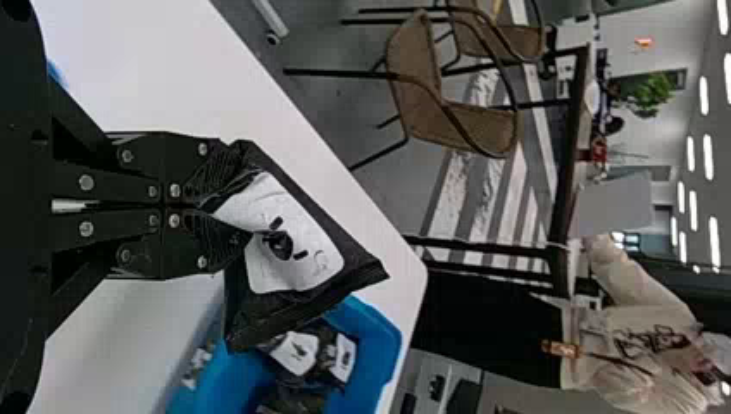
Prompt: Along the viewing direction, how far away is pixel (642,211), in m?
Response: approx. 1.14 m

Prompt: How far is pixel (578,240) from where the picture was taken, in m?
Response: approx. 1.47 m

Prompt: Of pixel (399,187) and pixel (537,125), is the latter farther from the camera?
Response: yes

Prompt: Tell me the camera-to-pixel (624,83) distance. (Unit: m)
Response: approx. 8.29 m

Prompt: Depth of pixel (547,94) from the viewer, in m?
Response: approx. 5.62 m

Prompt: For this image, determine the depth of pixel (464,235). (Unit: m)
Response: approx. 3.11 m

